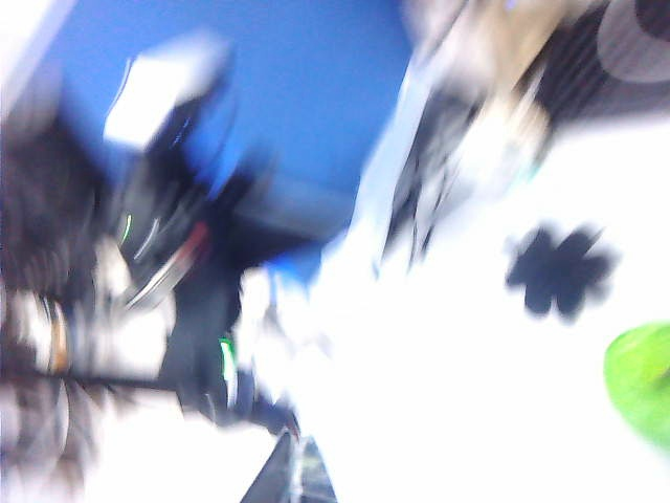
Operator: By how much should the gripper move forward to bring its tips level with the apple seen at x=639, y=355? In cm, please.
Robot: 13.7 centimeters.
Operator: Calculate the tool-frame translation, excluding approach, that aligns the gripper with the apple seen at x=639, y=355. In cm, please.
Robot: 17.1 centimeters right; 10.7 centimeters down.
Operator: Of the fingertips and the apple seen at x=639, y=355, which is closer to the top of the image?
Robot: The apple seen at x=639, y=355.
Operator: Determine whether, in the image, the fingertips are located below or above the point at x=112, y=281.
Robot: Below.
